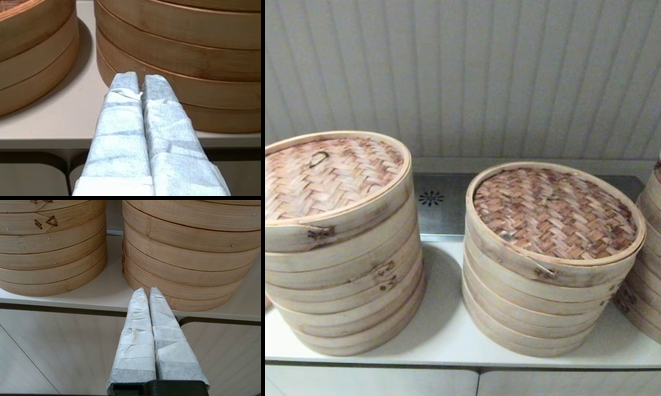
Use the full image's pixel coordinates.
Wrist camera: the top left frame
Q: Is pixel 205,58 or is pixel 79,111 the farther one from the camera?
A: Pixel 79,111
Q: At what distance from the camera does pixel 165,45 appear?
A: 12.7 inches
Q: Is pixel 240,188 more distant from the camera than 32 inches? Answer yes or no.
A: No
